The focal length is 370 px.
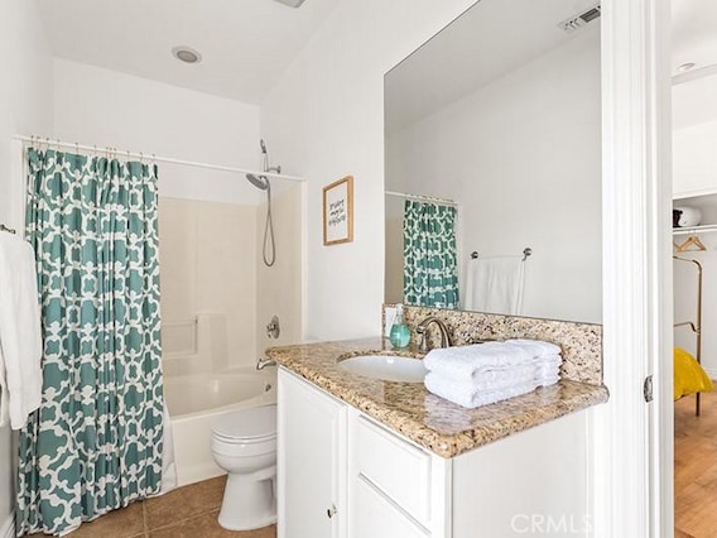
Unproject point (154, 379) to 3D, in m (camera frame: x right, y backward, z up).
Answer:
(-1.12, -1.97, -0.61)

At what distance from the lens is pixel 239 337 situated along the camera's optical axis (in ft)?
10.2

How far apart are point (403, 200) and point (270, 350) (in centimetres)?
84

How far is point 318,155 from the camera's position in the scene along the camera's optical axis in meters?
2.19

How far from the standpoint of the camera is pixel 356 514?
0.90 m

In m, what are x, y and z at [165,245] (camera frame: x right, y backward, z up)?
(-1.51, -2.80, 0.18)

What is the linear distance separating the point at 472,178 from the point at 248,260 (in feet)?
7.60

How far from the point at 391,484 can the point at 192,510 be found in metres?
1.57

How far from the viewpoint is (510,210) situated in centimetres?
122

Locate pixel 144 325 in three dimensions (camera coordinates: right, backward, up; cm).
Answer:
(-118, -196, -31)

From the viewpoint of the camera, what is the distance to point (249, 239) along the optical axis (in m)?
3.18

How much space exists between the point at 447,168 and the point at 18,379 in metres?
1.73

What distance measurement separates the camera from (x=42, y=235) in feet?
5.55

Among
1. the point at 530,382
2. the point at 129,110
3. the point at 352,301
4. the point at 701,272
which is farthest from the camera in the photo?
the point at 701,272

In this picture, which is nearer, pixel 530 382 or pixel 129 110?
pixel 530 382

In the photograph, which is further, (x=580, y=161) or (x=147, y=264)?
(x=147, y=264)

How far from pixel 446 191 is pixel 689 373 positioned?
258 centimetres

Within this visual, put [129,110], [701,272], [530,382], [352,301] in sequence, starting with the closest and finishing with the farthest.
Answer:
[530,382]
[352,301]
[129,110]
[701,272]

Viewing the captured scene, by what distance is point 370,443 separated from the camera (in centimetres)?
85

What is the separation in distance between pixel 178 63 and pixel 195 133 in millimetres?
536

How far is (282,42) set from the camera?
2.34 metres

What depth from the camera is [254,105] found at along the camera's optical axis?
3201mm

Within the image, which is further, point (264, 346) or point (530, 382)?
point (264, 346)
